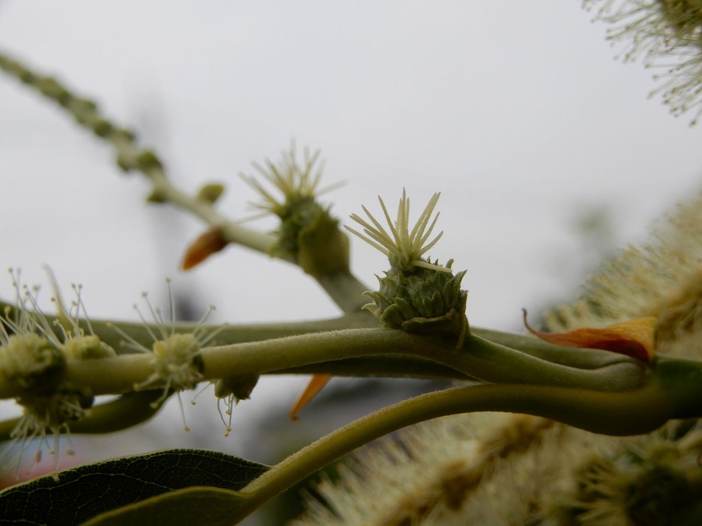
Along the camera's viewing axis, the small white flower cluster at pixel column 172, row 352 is 4 in out.
